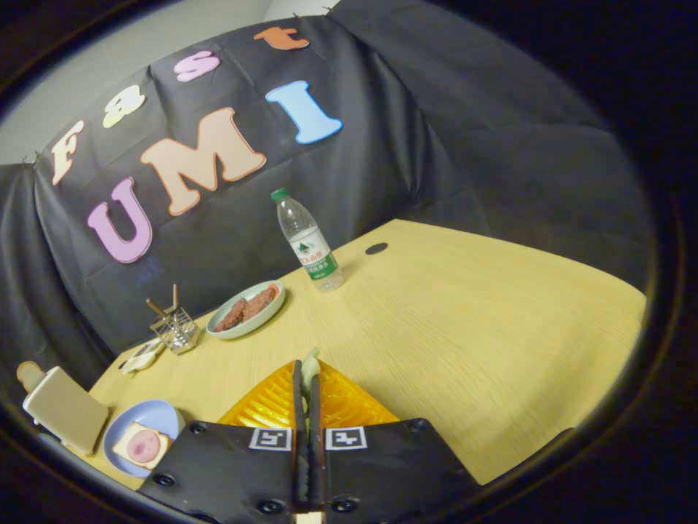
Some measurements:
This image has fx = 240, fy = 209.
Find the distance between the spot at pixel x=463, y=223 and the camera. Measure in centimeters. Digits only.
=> 81.6
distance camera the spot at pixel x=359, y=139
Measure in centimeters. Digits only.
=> 69.1
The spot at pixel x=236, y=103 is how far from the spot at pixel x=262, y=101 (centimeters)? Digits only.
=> 9.3
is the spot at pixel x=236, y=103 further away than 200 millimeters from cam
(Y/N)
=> Y
